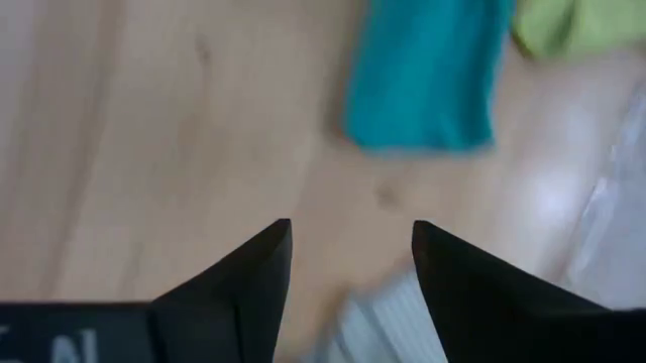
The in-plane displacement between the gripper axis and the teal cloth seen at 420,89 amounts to 4.0 centimetres right and 4.0 centimetres up.
